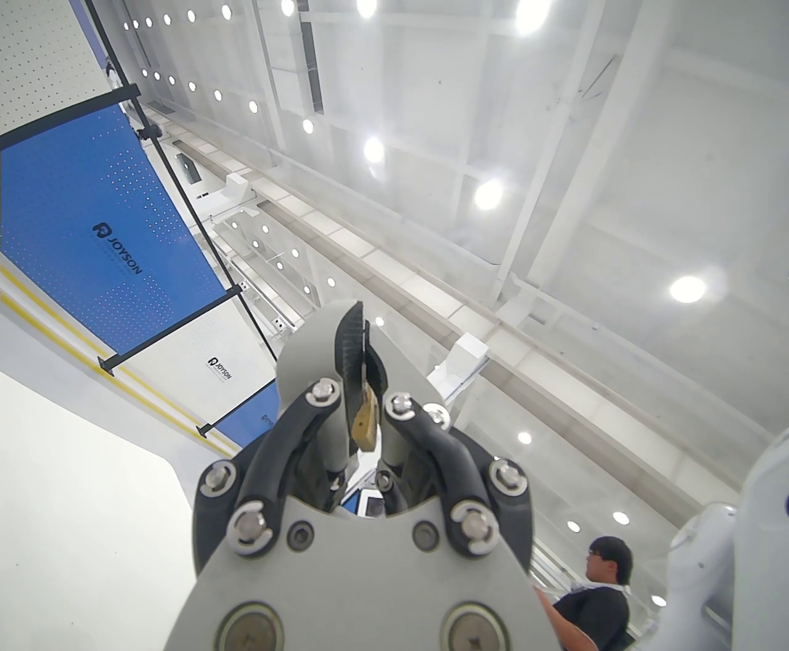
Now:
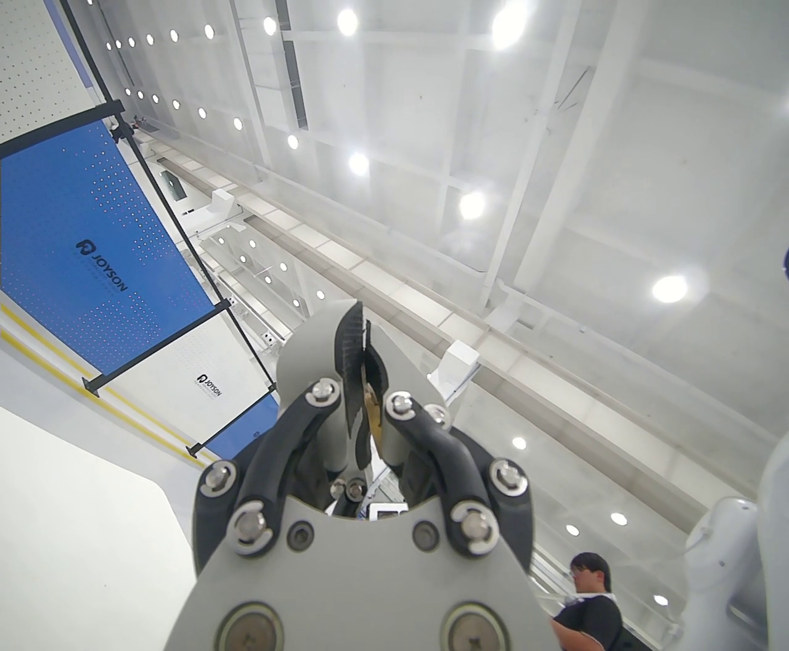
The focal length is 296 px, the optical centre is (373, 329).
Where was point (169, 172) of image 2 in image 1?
[184, 155]
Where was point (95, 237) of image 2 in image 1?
[111, 220]
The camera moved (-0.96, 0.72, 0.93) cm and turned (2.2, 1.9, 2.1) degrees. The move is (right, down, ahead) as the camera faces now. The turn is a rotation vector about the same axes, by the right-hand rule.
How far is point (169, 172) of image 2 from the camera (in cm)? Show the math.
In image 1: (184, 155)
Lens distortion: too large to triangulate
Estimated depth ≈ 744.8 cm
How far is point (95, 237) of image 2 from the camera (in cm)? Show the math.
In image 1: (111, 220)
Lens distortion: too large to triangulate
Estimated depth ≈ 134.5 cm
